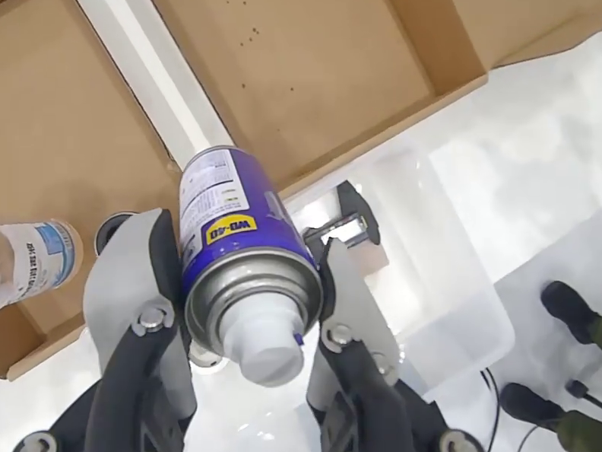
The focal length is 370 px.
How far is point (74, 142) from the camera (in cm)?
33.5
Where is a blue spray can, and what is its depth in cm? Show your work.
Position in the image: (241, 255)
Edge pixels: (182, 270), (314, 261)
Span in the image = √((314 - 182)² + (270 - 261)²) = 132 px
Real span ≈ 4.1 cm
Distance = focal length · real span / span in the image = 370 · 4.1 / 132 = 11.5 cm
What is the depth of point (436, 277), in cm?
38.3
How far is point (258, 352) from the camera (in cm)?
9.5
